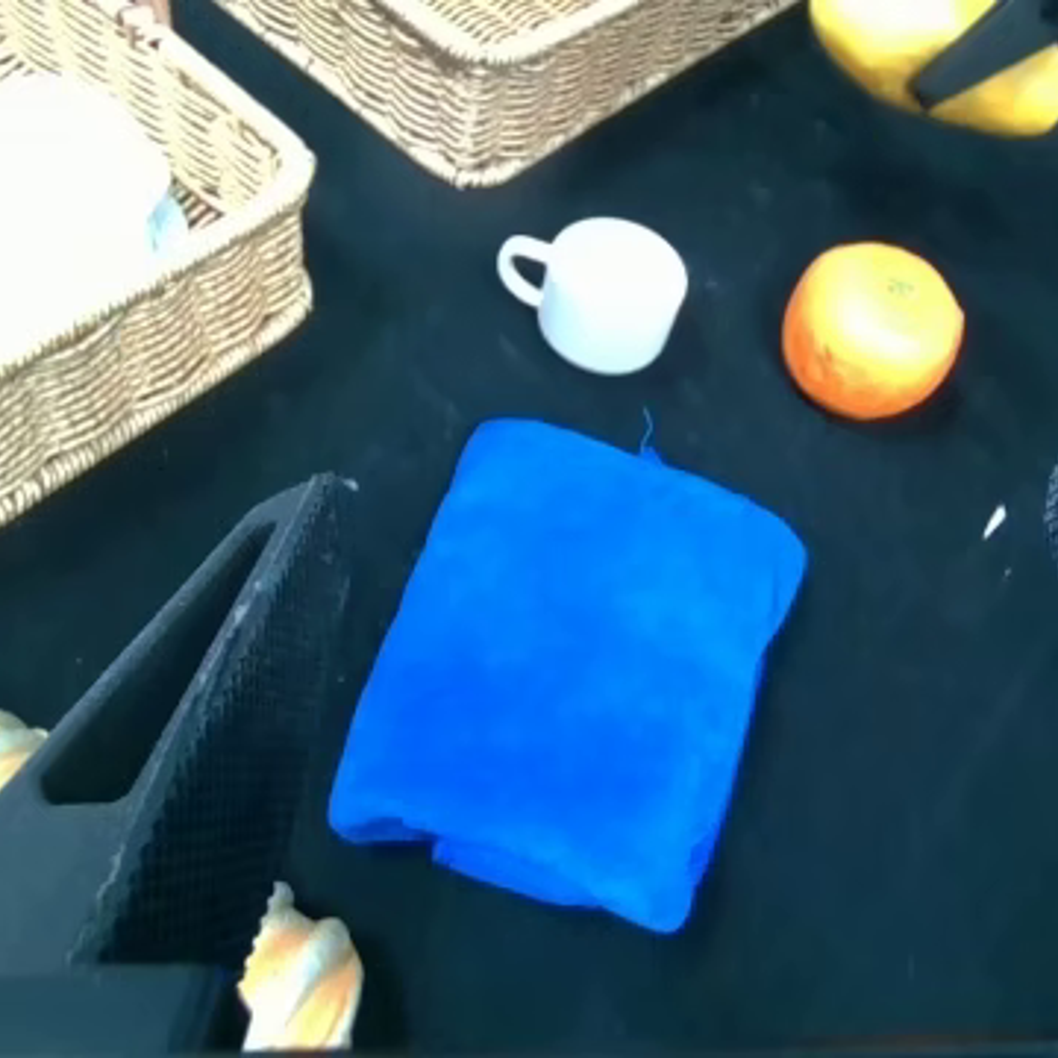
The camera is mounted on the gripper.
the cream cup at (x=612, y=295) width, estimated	6 centimetres
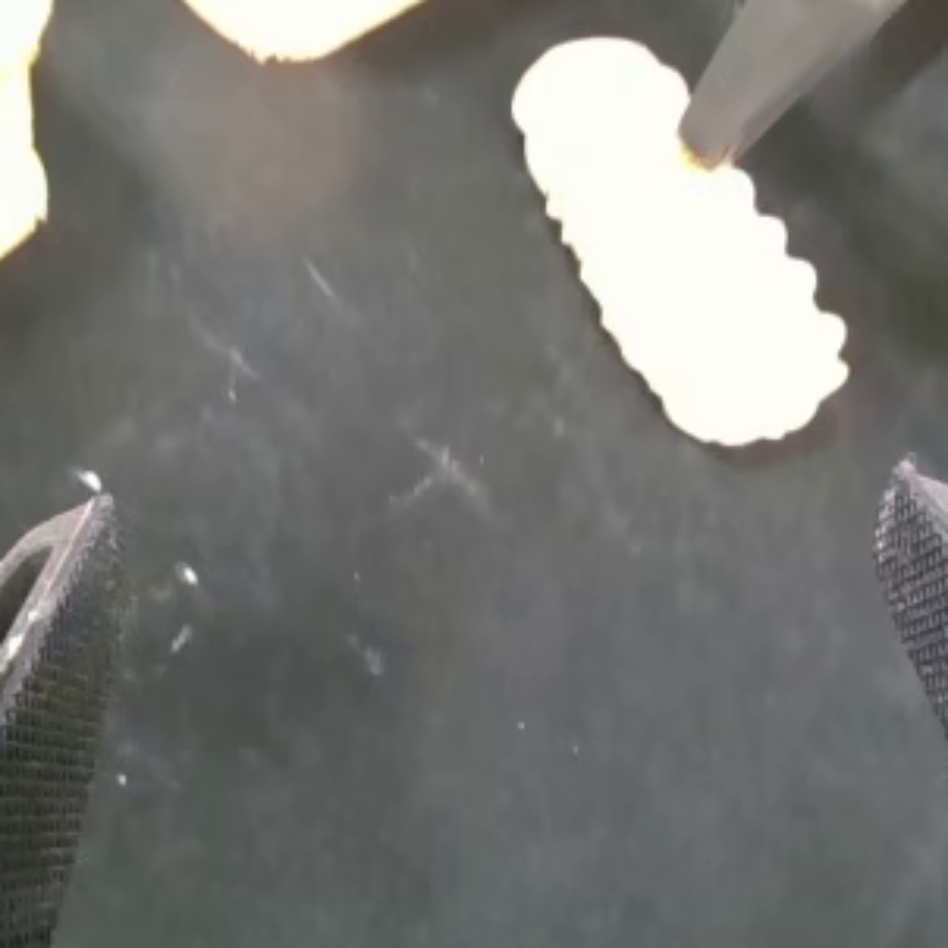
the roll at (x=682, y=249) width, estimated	6 centimetres
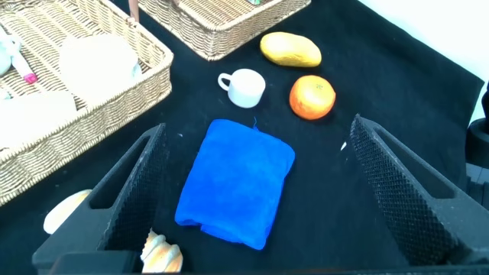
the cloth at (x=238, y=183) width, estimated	12 centimetres
